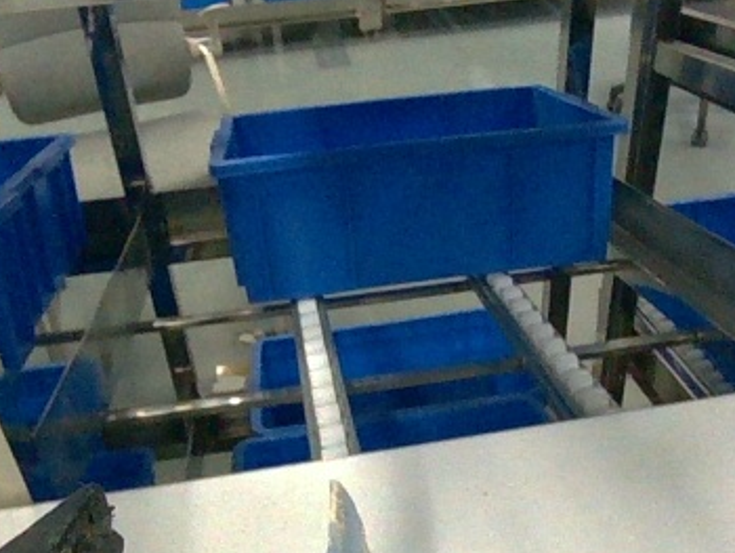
1. What distance is the table at pixel [626, 537] from the camera at? Answer in centimetres. Leave out the unit.
49.6
2. Looking at this photo, would you say the point at [679, 493] is nearer to the camera than the point at [458, 253]? Yes or no?
Yes
3. Is the point at [467, 493] less than 80 cm out from the lens? Yes or no?
Yes
4. Quick one: depth of the point at [652, 209]? Answer in centimetres. Leave out the unit.
104.0
5. camera to the point at [536, 238] longer than camera to the point at [49, 537]? Yes or no?
Yes
6. quick q: the point at [141, 535] under 100 cm from the cam? Yes or no?
Yes
